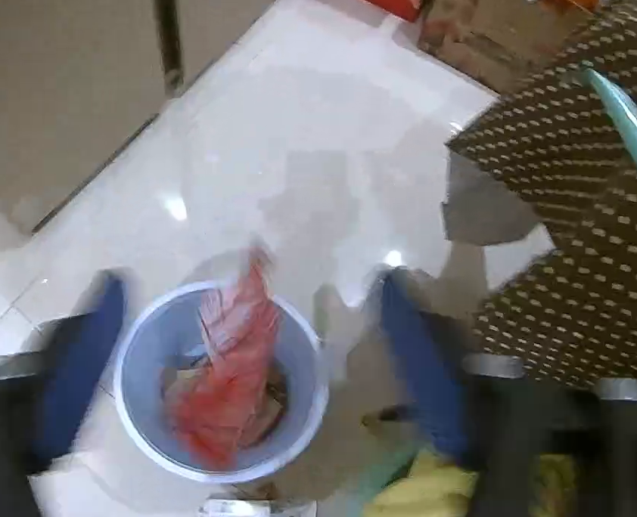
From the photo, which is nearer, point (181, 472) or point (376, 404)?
point (181, 472)

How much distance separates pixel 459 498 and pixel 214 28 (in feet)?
3.13

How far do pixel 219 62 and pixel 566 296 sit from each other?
3.197 ft

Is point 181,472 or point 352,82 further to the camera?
point 352,82

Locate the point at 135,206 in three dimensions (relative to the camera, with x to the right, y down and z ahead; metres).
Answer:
(-0.347, -0.092, 0.843)

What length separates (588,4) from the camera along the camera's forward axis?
820 millimetres

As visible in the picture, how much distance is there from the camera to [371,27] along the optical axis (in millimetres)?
1135

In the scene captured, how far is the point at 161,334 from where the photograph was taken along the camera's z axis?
0.61m

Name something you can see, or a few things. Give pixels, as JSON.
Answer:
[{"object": "light blue waste bin", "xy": [141, 416]}]

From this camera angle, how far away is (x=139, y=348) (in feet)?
1.82

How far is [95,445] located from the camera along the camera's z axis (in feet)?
2.22

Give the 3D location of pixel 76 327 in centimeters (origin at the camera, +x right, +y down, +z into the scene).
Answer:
(-5.1, 1.7, 9.0)

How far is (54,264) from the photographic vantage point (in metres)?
0.77

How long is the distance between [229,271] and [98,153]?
1.099 feet

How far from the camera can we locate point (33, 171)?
2.162 feet

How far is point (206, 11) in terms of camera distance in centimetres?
82.5

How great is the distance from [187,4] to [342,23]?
1.661 ft
